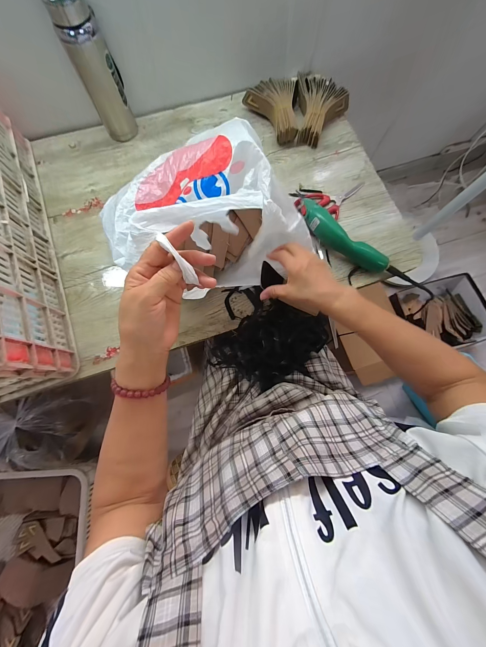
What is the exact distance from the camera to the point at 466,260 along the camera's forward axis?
120.4cm

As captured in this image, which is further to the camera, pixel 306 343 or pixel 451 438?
pixel 306 343

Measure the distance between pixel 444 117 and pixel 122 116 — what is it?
138.3 cm

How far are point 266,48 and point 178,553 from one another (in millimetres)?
965

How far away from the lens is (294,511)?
19.0 cm

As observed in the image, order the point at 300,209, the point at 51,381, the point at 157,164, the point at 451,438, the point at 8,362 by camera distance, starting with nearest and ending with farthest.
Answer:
the point at 451,438
the point at 8,362
the point at 157,164
the point at 51,381
the point at 300,209

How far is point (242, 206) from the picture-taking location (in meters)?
0.329

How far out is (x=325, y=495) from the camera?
20.6 centimetres

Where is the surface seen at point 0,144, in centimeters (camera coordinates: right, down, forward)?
(-47.3, -34.9, 47.2)

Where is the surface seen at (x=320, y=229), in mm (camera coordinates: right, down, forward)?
(163, -198, 510)

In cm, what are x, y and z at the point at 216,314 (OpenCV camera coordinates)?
(-5.5, -1.8, 49.5)

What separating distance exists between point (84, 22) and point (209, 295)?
1.704 feet

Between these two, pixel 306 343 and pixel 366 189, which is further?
pixel 366 189

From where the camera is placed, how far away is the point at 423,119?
3.573ft

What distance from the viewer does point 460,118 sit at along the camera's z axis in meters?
1.095

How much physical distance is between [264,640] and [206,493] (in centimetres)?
11.1

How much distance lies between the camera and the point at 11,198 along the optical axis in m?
0.459

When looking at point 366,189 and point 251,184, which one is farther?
point 366,189

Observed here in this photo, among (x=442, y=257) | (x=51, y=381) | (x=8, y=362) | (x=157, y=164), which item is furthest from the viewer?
(x=442, y=257)

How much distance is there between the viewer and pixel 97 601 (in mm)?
171

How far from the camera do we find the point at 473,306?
100.7cm

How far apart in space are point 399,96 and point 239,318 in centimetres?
107.5

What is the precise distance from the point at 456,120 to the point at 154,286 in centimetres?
163.6
